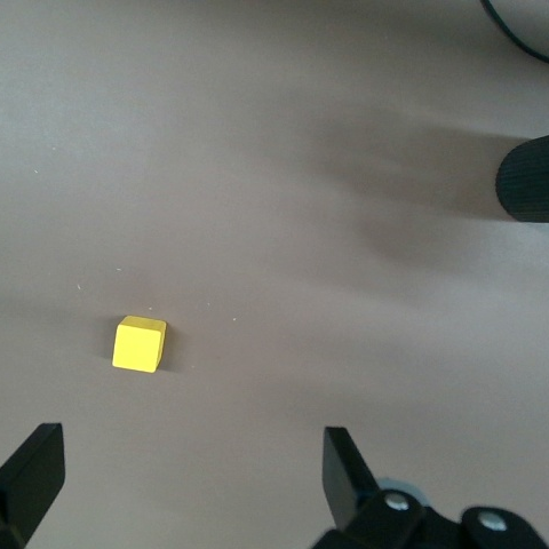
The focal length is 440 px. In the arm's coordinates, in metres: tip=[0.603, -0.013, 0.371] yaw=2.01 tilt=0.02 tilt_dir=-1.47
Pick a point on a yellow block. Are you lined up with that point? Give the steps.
Yellow block: at (138, 337)
Where the gripper would land: (220, 291)
Error right in the image ≈ -0.091 m
Error up in the image ≈ -0.045 m
Image right, in the arm's axes = (cos(yaw), sin(yaw)) = (cos(2.01), sin(2.01)) = (-0.425, 0.905)
Image up, in the arm's axes = (-sin(yaw), cos(yaw)) = (-0.905, -0.425)
Move = error right × image right + error up × image up = -0.091 × (-0.425, 0.905) + (-0.045) × (-0.905, -0.425) = (0.079, -0.063) m
Goal = tip + move = (0.603, -0.013) + (0.079, -0.063) = (0.682, -0.076) m
Distance to move = √(0.079² + (-0.063)²) = 0.101 m
Lined up (within 0.02 m)? 0.101 ≥ 0.02, so no
